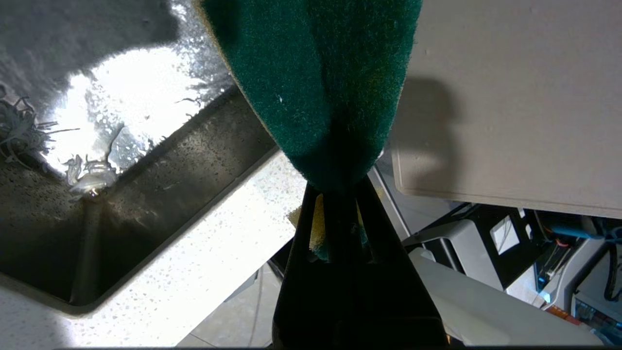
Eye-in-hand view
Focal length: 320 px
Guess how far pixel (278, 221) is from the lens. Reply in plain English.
0.353 m, roughly.
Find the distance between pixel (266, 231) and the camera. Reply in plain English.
0.350 m or so.
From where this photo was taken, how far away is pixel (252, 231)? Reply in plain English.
It's about 0.342 m away.
